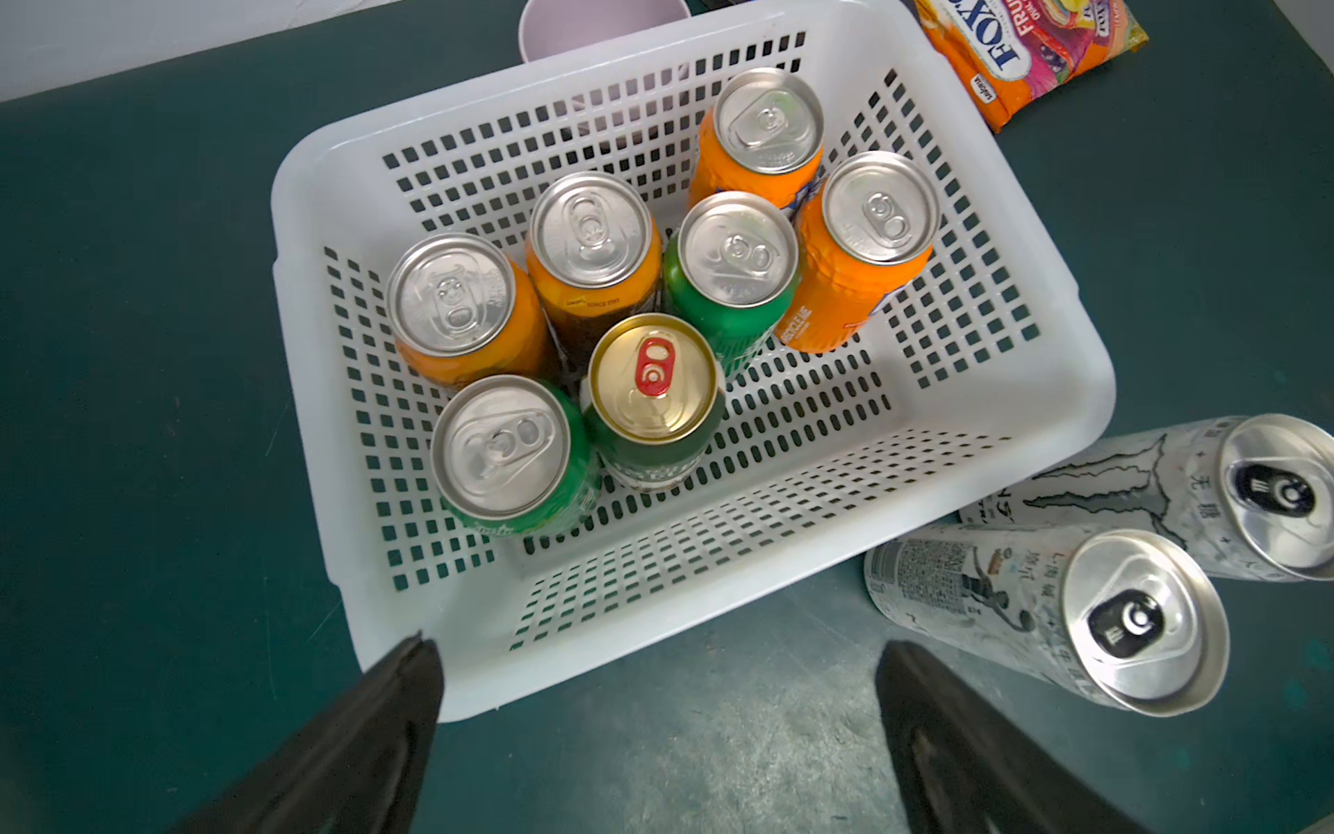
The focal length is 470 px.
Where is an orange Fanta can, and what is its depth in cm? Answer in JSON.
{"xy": [868, 224], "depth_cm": 21.2}
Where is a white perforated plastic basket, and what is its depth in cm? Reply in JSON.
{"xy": [868, 436], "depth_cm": 30.7}
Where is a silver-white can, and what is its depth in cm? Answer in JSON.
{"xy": [1086, 606], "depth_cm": 15.5}
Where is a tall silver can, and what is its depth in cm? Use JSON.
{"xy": [1123, 481], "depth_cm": 19.5}
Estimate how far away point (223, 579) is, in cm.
28.0
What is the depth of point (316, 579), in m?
0.282
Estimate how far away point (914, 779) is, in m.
0.083
